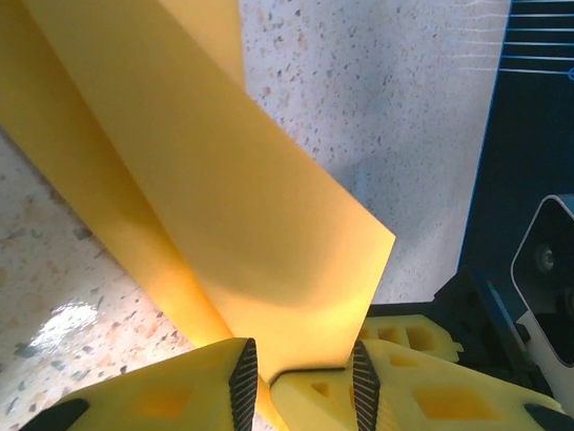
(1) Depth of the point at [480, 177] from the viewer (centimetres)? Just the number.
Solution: 61.3
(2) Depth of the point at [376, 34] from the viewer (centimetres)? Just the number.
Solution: 19.5
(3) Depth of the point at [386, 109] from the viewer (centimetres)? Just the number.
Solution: 22.7
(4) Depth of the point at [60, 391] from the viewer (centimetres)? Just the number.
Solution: 9.7
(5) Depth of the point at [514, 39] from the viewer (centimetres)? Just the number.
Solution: 55.6
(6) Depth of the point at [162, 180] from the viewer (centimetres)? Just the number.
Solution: 9.1
